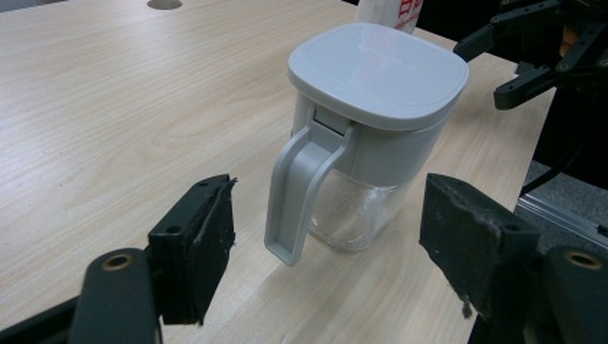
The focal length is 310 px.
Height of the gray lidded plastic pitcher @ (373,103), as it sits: 11.5 centimetres.
